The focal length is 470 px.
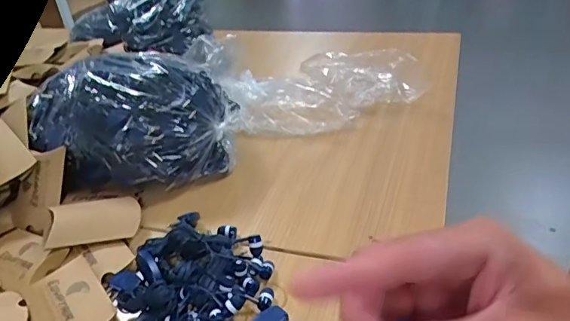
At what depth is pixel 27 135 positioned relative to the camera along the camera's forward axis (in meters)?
0.531

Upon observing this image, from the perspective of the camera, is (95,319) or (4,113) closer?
(95,319)

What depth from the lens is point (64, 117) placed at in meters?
0.521

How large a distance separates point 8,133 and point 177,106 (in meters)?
0.198

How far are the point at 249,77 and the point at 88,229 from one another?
0.289m

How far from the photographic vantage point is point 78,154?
1.687 ft

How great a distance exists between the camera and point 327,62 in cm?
68.8

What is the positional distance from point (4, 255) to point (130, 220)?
4.79 inches

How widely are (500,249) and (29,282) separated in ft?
1.298

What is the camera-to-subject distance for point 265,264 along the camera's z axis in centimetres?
41.0

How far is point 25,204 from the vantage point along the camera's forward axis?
501mm

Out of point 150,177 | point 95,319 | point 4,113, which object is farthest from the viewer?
point 4,113

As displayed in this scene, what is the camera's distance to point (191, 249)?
0.424 metres

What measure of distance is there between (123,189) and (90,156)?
5.0 centimetres

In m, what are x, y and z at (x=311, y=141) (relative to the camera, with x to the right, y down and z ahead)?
(0.034, -0.025, 0.611)

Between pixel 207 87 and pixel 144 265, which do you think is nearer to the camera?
pixel 144 265

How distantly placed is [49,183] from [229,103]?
212mm

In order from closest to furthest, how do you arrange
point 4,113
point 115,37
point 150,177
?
point 150,177
point 4,113
point 115,37

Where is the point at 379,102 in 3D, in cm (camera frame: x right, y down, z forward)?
(12.9, -8.0, 64.2)

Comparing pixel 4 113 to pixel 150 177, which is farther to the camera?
pixel 4 113

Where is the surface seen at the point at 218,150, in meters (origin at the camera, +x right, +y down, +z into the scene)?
(-0.075, -0.011, 0.531)

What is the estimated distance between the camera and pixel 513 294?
0.193 meters

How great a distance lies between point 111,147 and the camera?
0.500 meters
